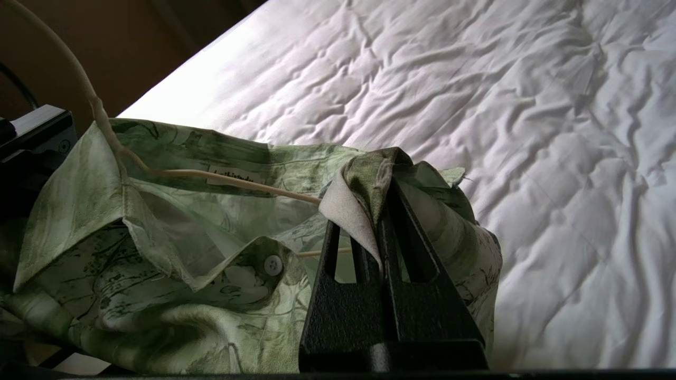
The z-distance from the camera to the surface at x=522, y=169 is 47.5 cm.
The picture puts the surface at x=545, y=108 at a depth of 51.1 cm.
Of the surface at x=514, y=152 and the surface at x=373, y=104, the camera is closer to the surface at x=514, y=152.
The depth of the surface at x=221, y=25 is 162.4 cm.
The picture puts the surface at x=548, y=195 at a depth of 44.6 cm.
